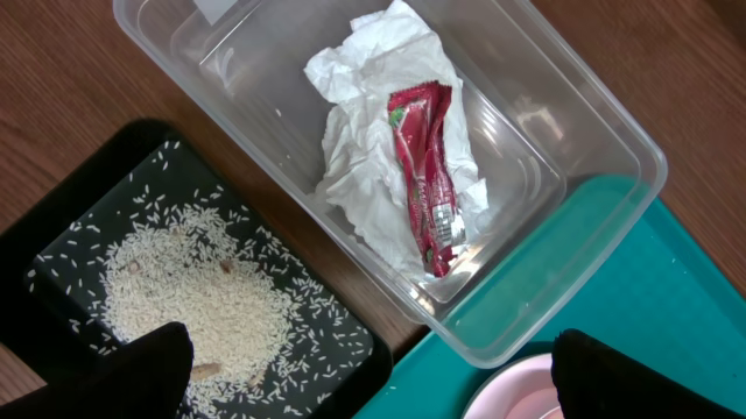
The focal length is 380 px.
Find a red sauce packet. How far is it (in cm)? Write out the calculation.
Position in the image: (417, 104)
Edges: (418, 86), (434, 275)
Apparent size = √((434 - 418)² + (275 - 86)²) = 190 px
Actual size ≈ 13.5 cm
Distance from the camera = focal length · actual size / apparent size = 380 · 13.5 / 190 = 27.0 cm
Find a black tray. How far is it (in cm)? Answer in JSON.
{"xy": [110, 179], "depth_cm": 29.8}
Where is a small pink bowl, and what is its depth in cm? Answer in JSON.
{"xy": [516, 396], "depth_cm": 33.3}
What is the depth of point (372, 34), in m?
0.304
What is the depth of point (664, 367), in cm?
35.8
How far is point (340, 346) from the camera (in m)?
0.323
